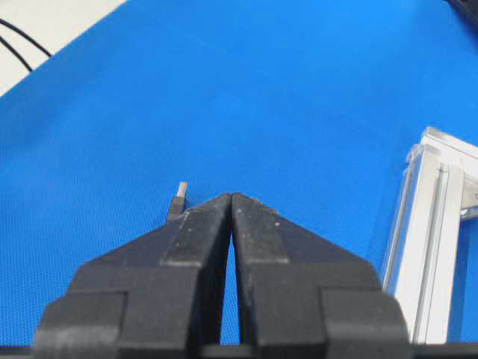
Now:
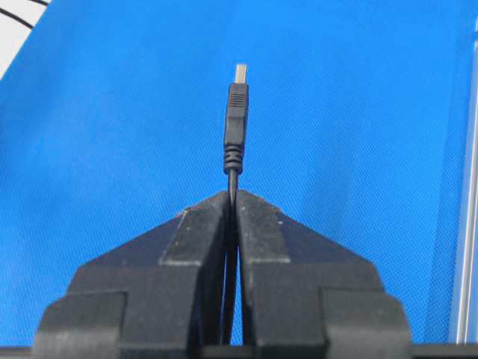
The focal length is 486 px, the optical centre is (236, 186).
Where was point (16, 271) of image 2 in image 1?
out of view
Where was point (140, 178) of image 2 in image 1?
[97, 213]
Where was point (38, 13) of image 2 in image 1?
[39, 61]
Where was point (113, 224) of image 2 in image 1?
[64, 247]
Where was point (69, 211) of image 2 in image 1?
[25, 228]
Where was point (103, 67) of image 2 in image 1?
[86, 115]
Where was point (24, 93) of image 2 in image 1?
[9, 120]
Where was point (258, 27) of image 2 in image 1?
[228, 113]
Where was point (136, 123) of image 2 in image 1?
[105, 166]
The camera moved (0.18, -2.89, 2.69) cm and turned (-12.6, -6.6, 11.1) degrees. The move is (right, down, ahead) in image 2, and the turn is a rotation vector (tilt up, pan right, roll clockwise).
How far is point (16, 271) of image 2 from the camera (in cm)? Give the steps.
In image 1: out of view, so can't triangulate
Depth by eye ≈ 22.2 cm
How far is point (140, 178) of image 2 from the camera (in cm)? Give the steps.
In image 1: (97, 213)
Lens distortion: small
With the camera's turn undone = (97, 213) rotated by (12.6, 6.6, -11.1) degrees = (152, 127)
Shift in y = 127 - 178 = -51 px
Pixels from centre = 127 - 186 = -59 px
Depth = (focal length × move down - pixels from centre × move ahead) / shift = (486 × (-2.89) - (-59) × 2.69) / (-51) = (-1404.54 - (-158.71)) / (-51) = -1245.83 / (-51) = 24.4 cm
